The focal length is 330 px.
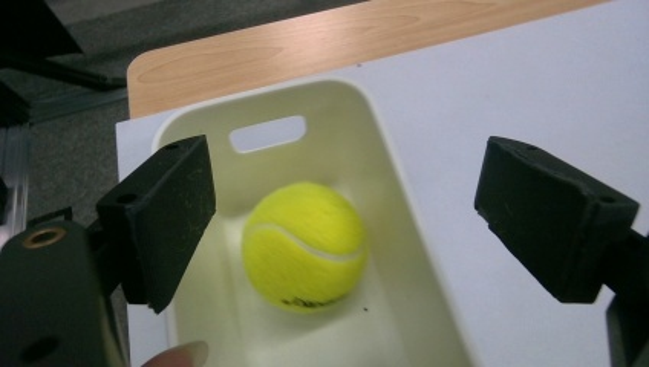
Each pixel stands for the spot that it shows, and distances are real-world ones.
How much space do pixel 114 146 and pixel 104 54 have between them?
0.429 meters

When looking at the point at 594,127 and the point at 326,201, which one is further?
the point at 594,127

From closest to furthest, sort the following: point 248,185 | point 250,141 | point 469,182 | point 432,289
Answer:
point 432,289
point 248,185
point 469,182
point 250,141

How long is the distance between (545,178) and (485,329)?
6.11 inches

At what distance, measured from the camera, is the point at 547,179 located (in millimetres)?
75

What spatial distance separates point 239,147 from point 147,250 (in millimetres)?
195

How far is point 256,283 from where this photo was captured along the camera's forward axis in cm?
17.4

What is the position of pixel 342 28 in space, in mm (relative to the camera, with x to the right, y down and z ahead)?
(18, -159, 338)

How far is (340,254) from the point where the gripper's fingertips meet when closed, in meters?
0.072

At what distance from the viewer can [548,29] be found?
0.303 metres

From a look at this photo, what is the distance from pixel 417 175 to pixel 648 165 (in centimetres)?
16.8

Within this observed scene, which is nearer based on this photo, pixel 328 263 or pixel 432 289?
pixel 432 289

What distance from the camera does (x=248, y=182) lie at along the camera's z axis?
8.17 inches

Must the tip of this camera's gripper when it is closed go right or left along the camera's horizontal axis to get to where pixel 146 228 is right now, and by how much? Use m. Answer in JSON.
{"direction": "left", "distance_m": 0.041}

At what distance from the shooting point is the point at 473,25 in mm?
337

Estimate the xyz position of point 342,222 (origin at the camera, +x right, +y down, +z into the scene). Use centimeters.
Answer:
(0.9, 2.0, 17.0)

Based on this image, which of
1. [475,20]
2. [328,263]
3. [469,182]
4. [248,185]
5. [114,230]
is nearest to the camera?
[114,230]

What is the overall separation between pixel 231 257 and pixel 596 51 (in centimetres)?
34.9

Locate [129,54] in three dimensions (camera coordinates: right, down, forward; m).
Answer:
(-0.723, -0.480, 1.221)

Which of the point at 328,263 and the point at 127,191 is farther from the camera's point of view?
the point at 328,263

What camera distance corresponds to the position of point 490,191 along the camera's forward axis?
9.4 centimetres

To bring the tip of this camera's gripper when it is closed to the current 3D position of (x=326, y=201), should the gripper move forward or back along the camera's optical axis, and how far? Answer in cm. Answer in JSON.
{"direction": "forward", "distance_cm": 6.7}

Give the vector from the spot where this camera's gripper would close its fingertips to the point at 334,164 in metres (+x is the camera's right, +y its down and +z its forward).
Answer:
(0.002, -0.008, 0.105)

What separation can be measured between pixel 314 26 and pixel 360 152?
0.218 metres

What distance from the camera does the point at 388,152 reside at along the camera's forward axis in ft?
0.454

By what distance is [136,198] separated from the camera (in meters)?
0.068

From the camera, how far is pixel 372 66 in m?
0.287
